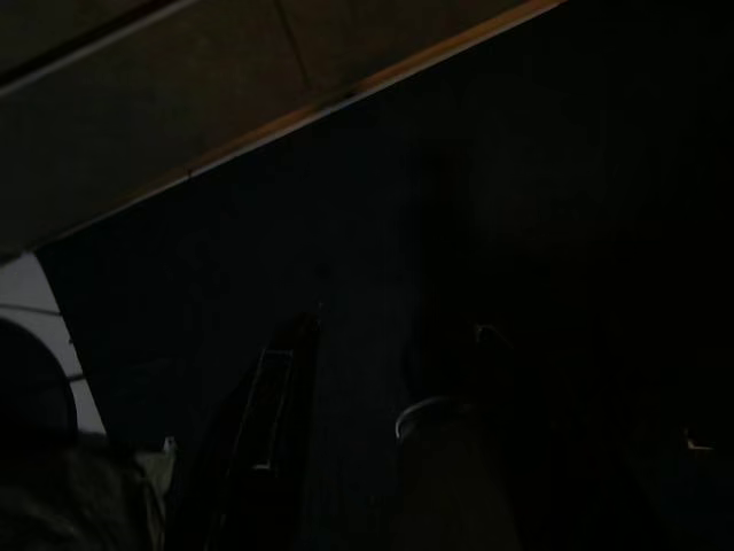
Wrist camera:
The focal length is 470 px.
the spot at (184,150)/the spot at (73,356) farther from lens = the spot at (73,356)
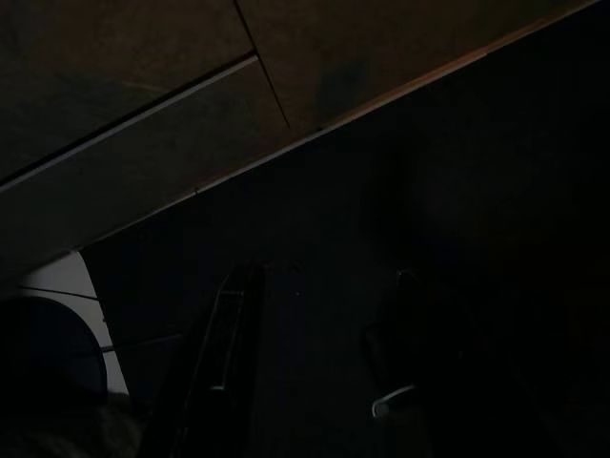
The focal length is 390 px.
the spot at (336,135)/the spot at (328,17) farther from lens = the spot at (336,135)
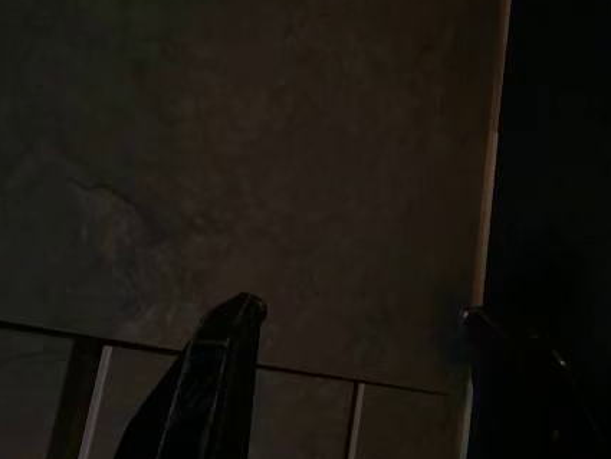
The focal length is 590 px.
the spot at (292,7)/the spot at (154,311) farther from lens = the spot at (292,7)
